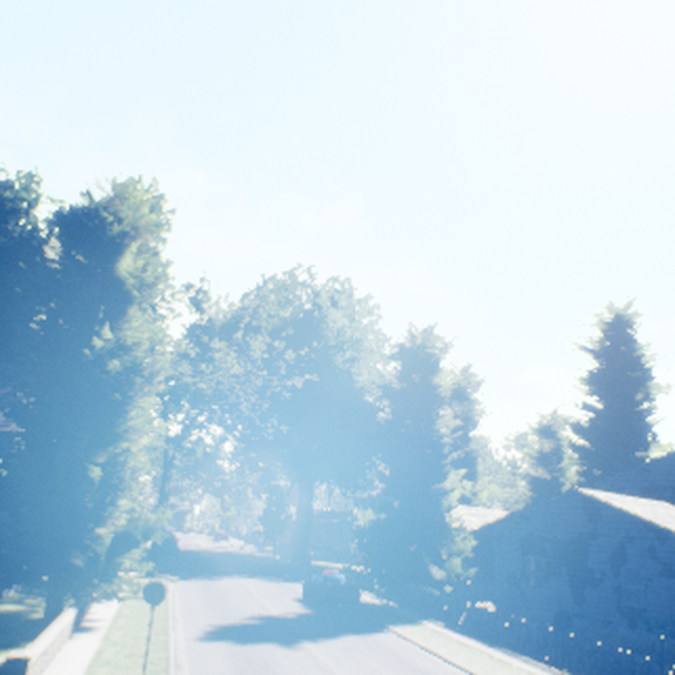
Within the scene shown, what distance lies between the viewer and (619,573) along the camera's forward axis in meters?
27.5

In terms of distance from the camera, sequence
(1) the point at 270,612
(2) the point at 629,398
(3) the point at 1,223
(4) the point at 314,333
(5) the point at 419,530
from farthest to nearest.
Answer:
(4) the point at 314,333 → (2) the point at 629,398 → (3) the point at 1,223 → (5) the point at 419,530 → (1) the point at 270,612

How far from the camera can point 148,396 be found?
25.4 m

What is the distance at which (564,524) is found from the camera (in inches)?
1192

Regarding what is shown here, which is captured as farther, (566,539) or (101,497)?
(566,539)

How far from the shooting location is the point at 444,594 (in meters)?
33.4

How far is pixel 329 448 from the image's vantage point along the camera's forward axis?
64.3 metres

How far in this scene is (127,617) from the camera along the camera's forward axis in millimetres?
23703

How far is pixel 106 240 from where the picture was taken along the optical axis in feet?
81.2

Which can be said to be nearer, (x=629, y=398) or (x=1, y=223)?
(x=1, y=223)

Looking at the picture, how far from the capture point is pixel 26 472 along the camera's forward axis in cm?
2138

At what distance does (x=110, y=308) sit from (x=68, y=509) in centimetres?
718

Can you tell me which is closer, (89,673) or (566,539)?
(89,673)

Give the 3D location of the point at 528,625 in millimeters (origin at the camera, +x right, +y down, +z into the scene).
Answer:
(6893, 10470, 23469)

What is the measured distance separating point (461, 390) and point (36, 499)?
49178 millimetres

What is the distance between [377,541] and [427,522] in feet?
9.55

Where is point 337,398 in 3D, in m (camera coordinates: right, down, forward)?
(0.03, 6.10, 63.29)

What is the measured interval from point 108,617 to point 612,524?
20684mm

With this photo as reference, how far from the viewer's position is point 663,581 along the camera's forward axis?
1019 inches

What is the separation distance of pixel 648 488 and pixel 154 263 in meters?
29.6

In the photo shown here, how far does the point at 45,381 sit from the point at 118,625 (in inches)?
333

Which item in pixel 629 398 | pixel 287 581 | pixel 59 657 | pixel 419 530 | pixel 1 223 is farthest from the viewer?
pixel 629 398

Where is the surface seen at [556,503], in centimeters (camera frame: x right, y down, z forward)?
(1025, 793, 3095)
